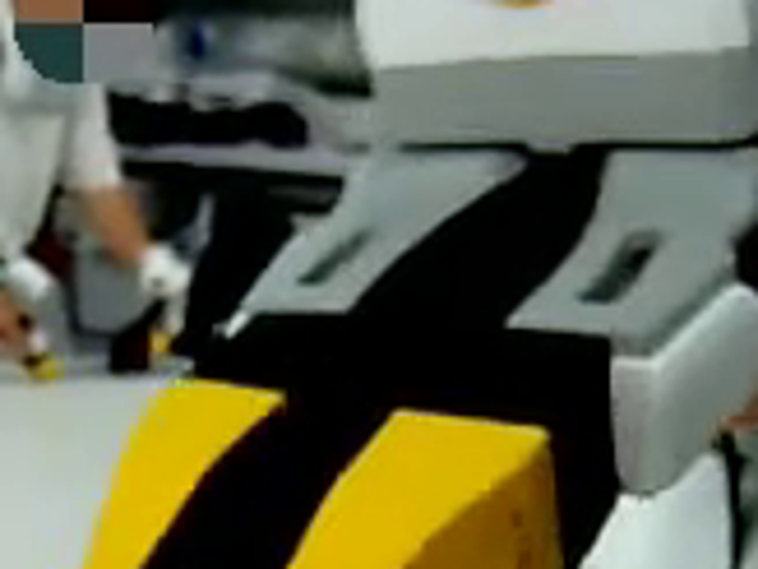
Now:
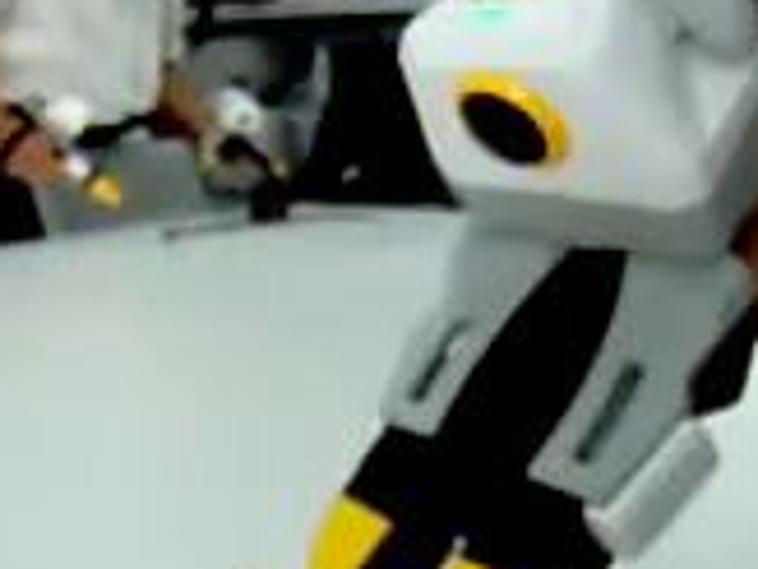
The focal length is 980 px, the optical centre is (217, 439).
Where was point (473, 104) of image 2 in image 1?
moved
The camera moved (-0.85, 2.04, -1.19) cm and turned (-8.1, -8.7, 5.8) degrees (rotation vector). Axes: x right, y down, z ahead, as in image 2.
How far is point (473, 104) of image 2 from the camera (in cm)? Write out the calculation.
Match in image 1: it moved, so can't triangulate
Estimated depth: about 19.3 cm
